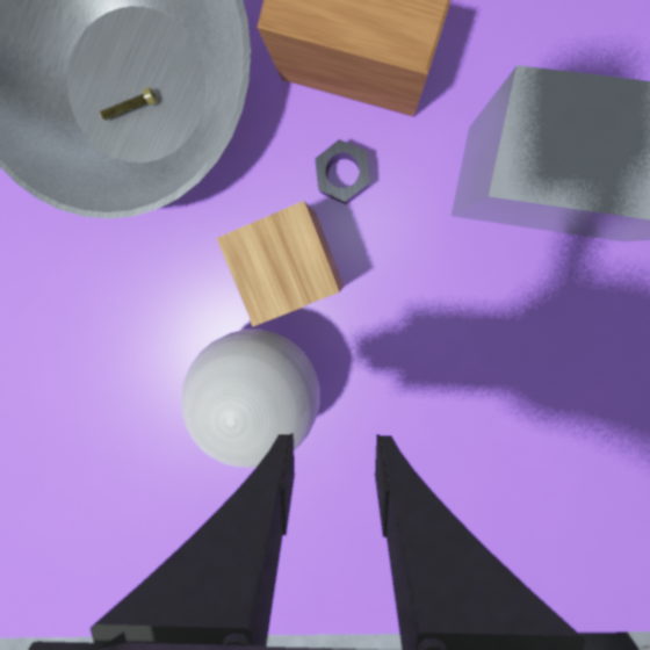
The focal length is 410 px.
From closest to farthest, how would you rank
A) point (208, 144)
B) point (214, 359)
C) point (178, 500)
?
point (214, 359) < point (208, 144) < point (178, 500)

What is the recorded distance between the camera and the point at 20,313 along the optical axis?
0.801 feet

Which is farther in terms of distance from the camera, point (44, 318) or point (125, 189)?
point (44, 318)

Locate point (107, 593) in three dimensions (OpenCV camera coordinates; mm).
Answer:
(-143, 177, 269)

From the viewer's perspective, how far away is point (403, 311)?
0.222m

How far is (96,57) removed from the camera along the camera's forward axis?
0.699 feet

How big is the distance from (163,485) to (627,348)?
27.5 centimetres

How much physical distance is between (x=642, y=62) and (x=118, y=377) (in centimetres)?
31.8

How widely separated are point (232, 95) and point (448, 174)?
0.112 meters

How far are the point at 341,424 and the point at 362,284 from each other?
81mm

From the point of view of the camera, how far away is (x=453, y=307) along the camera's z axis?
0.219 m

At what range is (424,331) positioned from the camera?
0.729 ft

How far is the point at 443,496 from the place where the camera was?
0.236m

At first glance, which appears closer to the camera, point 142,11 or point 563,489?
point 142,11

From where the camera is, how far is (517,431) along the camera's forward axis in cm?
22.6

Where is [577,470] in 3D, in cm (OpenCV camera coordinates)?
(13.9, 8.0, 22.6)

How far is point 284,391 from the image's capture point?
175mm
